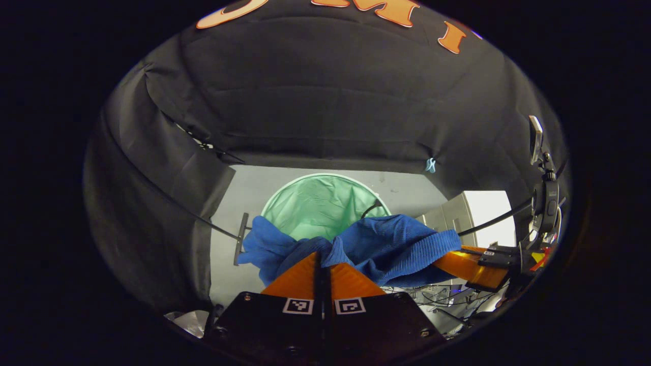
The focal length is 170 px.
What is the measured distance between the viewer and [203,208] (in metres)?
0.691

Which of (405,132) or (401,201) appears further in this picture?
(401,201)

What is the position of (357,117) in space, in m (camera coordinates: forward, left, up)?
(0.669, -0.150, 0.351)

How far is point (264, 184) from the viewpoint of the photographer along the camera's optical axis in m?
0.893

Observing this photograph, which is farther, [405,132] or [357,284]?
[405,132]

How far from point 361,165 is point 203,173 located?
0.939 m

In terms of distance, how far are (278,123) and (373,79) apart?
459 millimetres

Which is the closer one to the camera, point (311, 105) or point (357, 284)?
point (357, 284)

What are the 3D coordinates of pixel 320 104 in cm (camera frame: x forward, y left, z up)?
(59.6, 1.5, 37.9)

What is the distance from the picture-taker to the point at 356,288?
0.084 metres

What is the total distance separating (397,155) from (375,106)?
45.4 centimetres

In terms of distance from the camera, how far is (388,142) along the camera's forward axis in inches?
32.97

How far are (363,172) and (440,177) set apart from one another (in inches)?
25.91

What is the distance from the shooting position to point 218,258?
59.4cm

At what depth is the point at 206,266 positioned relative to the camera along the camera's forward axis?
54.9 centimetres

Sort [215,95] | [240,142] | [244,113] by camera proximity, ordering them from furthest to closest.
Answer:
[240,142] > [244,113] > [215,95]

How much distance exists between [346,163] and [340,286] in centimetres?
94.6

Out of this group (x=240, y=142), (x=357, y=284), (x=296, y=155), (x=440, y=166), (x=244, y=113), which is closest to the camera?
(x=357, y=284)

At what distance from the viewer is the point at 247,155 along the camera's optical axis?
2.673ft

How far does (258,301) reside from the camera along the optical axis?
2.38 inches

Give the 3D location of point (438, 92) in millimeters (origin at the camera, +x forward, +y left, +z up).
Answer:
(501, -545, 503)

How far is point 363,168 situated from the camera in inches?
40.75

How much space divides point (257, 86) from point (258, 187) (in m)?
0.610
